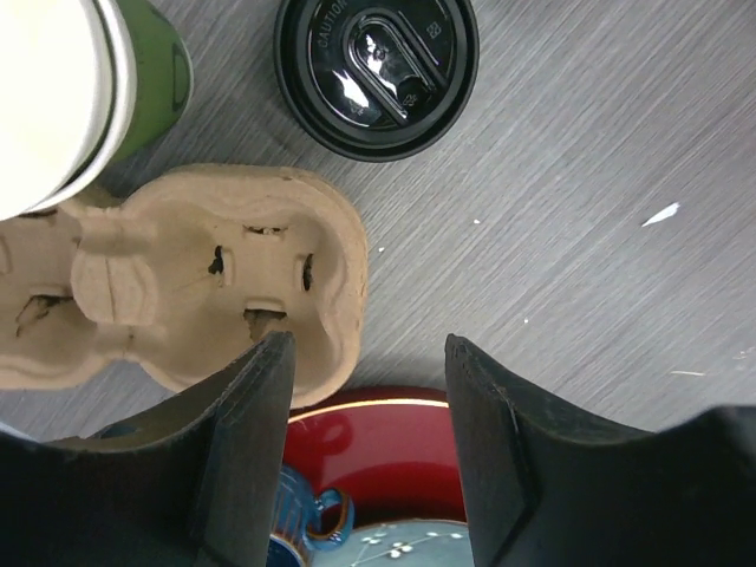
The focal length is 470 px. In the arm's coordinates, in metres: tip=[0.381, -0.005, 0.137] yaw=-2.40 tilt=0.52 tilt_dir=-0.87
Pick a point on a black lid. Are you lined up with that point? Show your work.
Black lid: pixel (376, 73)
Going straight down, the gripper lands at: (366, 294)
Gap right in the picture ≈ 0.005 m
Gap up in the picture ≈ 0.084 m
Picture right, in the arm's axes = (cos(yaw), sin(yaw)) = (cos(-2.40), sin(-2.40)) = (-0.737, -0.675)
Picture up, in the arm's axes = (-sin(yaw), cos(yaw)) = (0.675, -0.737)
Move = gap right · picture right + gap up · picture up = 0.005 · (-0.737, -0.675) + 0.084 · (0.675, -0.737) = (0.053, -0.065) m
Target = tip + move = (0.381, -0.005) + (0.053, -0.065) = (0.434, -0.070) m
Length of the move = √(0.053² + (-0.065)²) = 0.084 m
Lined up (within 0.02 m)? 0.084 ≥ 0.02, so no
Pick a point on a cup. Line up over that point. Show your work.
Cup: pixel (298, 538)
Going straight down, the gripper lands at: (366, 294)
Gap right in the picture ≈ -0.040 m
Gap up in the picture ≈ -0.157 m
Picture right, in the arm's axes = (cos(yaw), sin(yaw)) = (cos(-2.40), sin(-2.40)) = (-0.737, -0.675)
Picture up, in the arm's axes = (-sin(yaw), cos(yaw)) = (0.675, -0.737)
Move = gap right · picture right + gap up · picture up = -0.040 · (-0.737, -0.675) + (-0.157) · (0.675, -0.737) = (-0.076, 0.143) m
Target = tip + move = (0.381, -0.005) + (-0.076, 0.143) = (0.305, 0.138) m
Length of the move = √((-0.076)² + 0.143²) = 0.162 m
Lined up before moving (within 0.02 m)? 0.162 ≥ 0.02, so no
